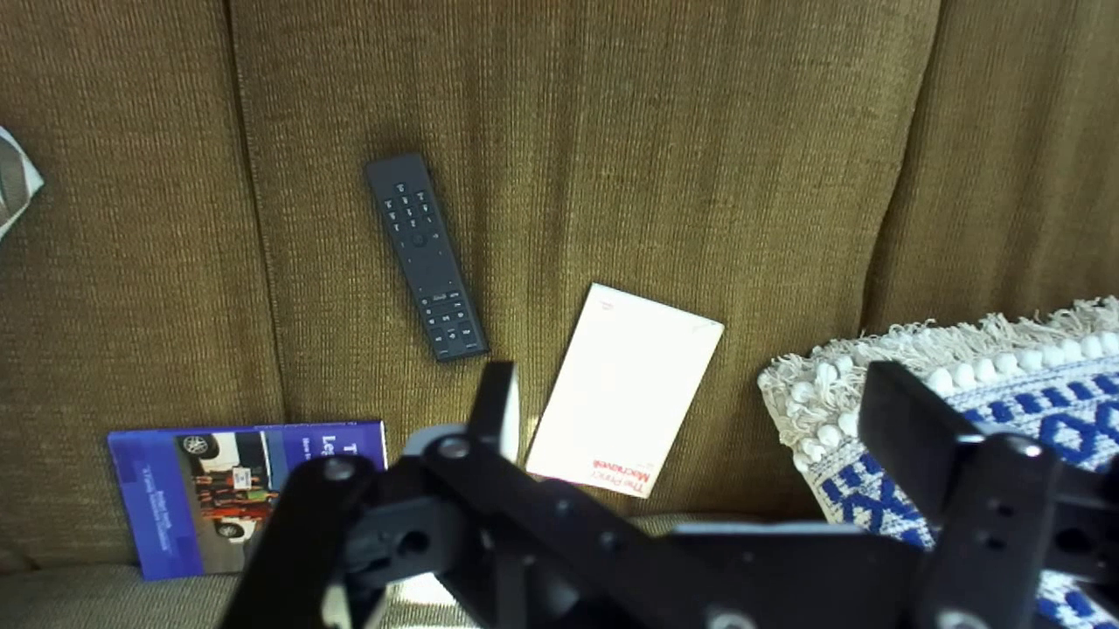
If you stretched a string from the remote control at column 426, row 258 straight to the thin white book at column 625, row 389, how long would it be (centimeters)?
Roughly 21.2 centimeters.

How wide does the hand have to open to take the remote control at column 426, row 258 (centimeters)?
4.4 centimeters, roughly.

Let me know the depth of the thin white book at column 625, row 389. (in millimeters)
581 millimeters or so.

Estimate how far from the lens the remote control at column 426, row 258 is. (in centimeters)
Looks like 51.3 centimeters.

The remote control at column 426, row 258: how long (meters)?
0.174 meters.

